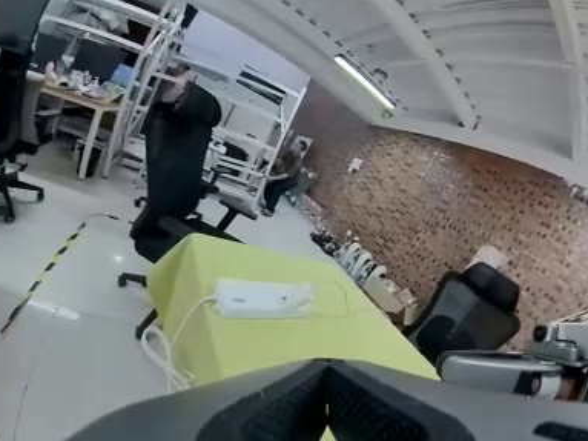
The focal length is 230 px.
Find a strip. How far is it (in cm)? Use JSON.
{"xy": [261, 300], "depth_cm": 47.1}
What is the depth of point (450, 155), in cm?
286.7
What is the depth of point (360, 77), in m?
2.70
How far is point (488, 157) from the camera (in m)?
2.44
